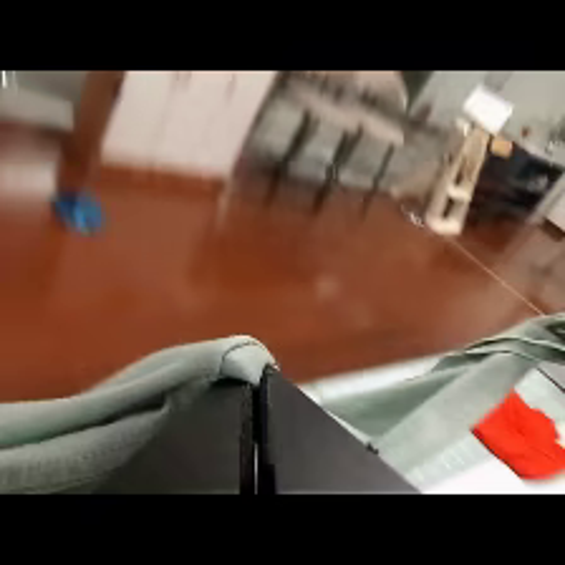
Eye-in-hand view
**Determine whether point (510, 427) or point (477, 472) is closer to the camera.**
point (477, 472)

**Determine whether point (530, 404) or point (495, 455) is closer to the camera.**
point (495, 455)

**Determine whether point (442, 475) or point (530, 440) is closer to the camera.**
point (442, 475)

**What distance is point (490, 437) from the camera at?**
1.28 metres

